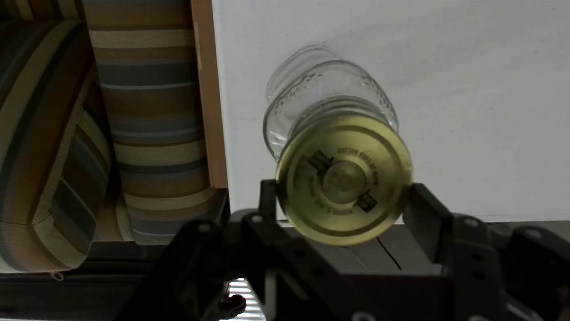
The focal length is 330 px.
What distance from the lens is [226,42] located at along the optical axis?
31.1cm

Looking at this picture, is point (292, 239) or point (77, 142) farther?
point (77, 142)

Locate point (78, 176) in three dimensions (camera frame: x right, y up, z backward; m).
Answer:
(-0.234, -0.016, -0.369)

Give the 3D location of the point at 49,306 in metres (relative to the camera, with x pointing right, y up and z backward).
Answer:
(-0.519, -0.319, -0.721)

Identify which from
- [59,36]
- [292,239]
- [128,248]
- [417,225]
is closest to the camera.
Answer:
[292,239]

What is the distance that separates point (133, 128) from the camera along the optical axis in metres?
0.39

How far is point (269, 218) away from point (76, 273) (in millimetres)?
742

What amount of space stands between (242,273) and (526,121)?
375 mm

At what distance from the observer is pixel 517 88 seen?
0.34 metres

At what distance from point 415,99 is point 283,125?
7.91 inches

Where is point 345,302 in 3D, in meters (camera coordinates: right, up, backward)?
(0.014, -0.031, -0.073)

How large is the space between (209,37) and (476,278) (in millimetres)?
318

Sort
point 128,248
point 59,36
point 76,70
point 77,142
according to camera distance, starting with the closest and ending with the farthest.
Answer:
point 77,142 < point 76,70 < point 59,36 < point 128,248

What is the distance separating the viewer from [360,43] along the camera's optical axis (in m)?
0.32

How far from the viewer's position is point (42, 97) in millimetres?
382

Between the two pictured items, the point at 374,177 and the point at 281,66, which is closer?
the point at 374,177

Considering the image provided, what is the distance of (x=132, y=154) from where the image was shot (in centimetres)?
41.2

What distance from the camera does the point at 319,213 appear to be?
15.8 cm

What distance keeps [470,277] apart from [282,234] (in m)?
0.06

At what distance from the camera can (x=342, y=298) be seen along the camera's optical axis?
7.4cm

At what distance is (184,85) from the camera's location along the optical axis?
0.38 meters
